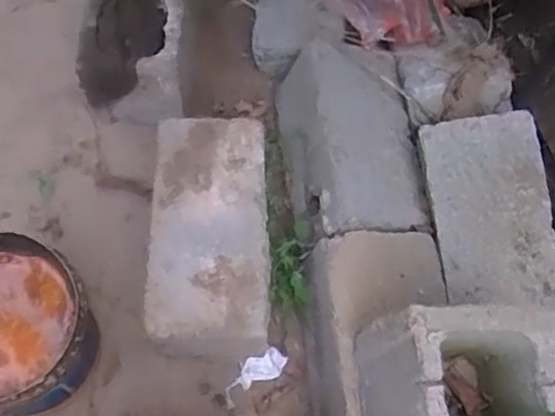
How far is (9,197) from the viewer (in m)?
1.23

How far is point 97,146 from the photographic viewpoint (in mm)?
1286

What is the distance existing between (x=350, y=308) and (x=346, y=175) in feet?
0.76

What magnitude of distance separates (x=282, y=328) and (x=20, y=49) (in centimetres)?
81.2

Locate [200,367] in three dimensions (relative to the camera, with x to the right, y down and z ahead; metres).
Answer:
(-0.137, 0.284, 1.124)

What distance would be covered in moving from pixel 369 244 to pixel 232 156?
0.889 feet

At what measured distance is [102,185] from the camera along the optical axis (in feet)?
4.07

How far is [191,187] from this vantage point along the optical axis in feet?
3.41

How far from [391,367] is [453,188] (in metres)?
0.35

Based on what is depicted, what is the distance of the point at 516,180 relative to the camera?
1.03 meters

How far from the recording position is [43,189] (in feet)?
4.10

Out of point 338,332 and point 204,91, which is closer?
point 338,332

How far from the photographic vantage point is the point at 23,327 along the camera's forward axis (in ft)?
3.06

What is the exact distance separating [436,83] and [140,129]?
0.57 meters

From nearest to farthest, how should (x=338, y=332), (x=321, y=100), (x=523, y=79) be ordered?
(x=338, y=332)
(x=321, y=100)
(x=523, y=79)

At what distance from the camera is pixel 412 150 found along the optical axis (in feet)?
3.69

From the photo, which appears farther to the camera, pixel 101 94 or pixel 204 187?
pixel 101 94

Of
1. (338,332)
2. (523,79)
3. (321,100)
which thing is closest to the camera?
(338,332)

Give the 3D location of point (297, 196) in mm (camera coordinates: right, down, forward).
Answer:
(38, -22, 1182)

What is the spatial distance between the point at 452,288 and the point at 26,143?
2.851 feet

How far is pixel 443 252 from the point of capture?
103.9 centimetres

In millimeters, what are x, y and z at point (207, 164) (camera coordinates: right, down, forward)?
(-117, -73, 1058)
